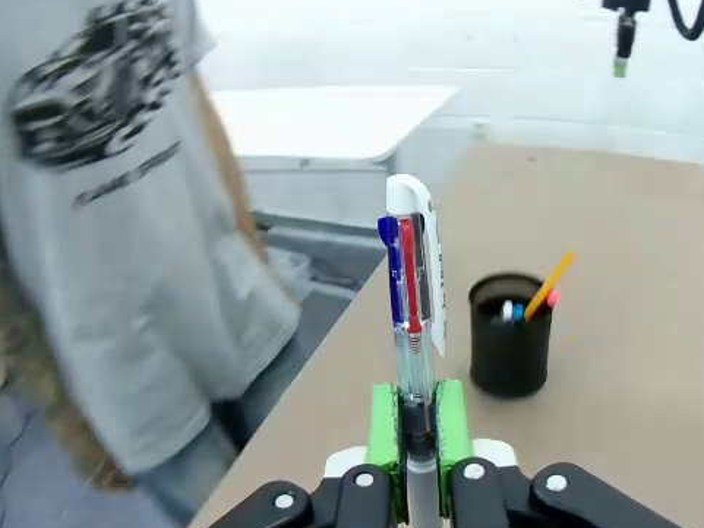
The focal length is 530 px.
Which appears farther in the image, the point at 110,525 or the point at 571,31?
the point at 571,31

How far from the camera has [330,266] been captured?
95.91 inches

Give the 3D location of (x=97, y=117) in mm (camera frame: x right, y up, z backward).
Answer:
(-253, 145, -469)

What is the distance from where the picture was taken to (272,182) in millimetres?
2694

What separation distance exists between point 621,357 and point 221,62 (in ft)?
7.805

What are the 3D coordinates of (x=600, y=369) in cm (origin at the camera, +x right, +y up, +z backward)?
(25.5, -10.8, -49.3)

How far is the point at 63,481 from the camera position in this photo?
4.803ft

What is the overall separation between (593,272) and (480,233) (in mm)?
177

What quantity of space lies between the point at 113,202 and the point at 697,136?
5.893ft

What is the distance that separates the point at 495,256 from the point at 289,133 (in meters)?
0.725

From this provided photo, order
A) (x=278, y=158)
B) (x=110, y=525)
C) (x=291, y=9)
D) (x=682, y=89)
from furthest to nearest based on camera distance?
(x=291, y=9) → (x=682, y=89) → (x=110, y=525) → (x=278, y=158)

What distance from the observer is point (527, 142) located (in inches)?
74.44

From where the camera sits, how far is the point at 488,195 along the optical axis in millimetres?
841

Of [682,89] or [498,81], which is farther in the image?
[498,81]

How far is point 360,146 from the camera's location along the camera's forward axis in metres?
1.115

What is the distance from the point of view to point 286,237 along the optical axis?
8.890 ft

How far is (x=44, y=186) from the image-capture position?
0.456 m

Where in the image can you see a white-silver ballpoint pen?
(413,264)
